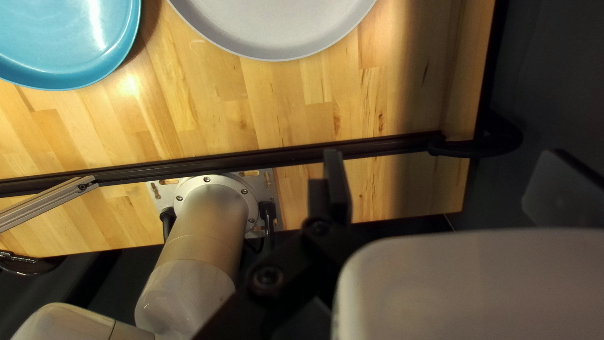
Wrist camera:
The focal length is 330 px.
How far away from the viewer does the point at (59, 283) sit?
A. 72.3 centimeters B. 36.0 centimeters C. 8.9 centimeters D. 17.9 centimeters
A
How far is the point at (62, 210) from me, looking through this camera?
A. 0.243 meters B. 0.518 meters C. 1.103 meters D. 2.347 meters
B
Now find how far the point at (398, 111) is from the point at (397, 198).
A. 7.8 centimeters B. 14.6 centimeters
B
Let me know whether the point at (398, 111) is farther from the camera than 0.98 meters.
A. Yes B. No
B
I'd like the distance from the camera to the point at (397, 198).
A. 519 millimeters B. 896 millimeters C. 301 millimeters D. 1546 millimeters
A
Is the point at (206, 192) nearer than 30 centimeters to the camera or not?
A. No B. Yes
A
